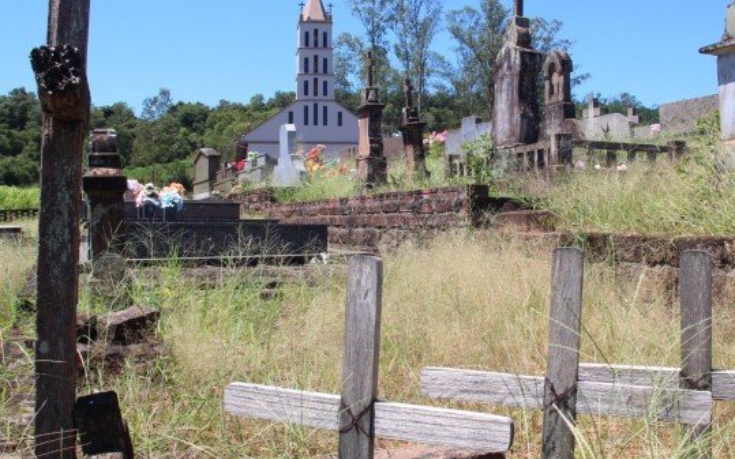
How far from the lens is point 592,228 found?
762 cm

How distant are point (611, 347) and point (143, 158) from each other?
70.0 metres

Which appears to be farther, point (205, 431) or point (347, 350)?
point (205, 431)

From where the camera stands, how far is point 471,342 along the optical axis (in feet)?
15.4

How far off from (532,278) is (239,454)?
2.86 meters

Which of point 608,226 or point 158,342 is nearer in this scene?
point 158,342

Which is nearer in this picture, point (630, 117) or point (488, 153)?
point (488, 153)

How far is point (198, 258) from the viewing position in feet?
25.9

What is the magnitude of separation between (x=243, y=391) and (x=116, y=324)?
2.26 metres

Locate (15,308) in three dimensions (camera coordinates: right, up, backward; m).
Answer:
(-2.27, -0.51, -5.76)

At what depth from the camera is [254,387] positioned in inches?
101

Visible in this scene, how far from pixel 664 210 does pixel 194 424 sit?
4.38 meters

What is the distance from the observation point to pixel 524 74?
1157cm

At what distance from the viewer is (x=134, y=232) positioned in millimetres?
8947

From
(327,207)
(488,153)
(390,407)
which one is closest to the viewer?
(390,407)

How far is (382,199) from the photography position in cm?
1260

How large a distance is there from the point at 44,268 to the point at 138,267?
4885mm

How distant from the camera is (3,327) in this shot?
5589mm

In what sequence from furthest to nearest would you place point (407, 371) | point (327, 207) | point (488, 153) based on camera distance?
point (327, 207) → point (488, 153) → point (407, 371)

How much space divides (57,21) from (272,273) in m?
5.22

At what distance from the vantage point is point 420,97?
2216 inches

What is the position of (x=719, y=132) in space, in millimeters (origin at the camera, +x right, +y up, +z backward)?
(3554, 978, -8575)

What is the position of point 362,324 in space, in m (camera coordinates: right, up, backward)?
(-0.01, -0.25, -2.30)
